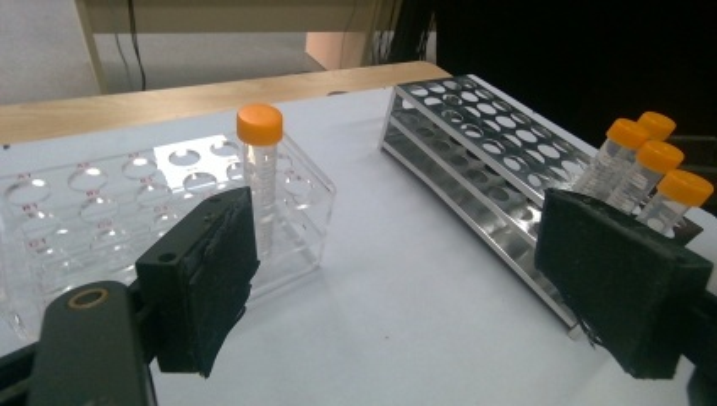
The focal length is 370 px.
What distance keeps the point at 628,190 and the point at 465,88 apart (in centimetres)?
18.0

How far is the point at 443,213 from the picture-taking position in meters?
0.332

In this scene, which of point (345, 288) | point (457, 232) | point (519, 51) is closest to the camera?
point (345, 288)

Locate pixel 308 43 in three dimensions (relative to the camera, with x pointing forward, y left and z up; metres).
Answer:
(2.255, 0.305, 0.987)

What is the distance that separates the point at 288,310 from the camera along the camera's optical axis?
9.16 inches

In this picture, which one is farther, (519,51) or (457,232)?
(519,51)

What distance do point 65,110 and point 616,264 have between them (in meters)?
0.468

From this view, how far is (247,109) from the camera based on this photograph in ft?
0.556

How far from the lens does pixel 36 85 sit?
4.965 ft

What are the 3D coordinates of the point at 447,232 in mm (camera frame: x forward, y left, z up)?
(316, -76, -25)

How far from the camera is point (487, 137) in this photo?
0.975 ft

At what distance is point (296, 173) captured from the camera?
0.729ft

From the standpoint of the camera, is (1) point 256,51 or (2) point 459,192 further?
(1) point 256,51

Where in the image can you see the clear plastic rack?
(102,210)

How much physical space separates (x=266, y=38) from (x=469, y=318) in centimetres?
247.9

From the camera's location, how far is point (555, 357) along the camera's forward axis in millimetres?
246

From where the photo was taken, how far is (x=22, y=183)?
0.578ft

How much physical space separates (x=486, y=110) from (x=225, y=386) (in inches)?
11.75
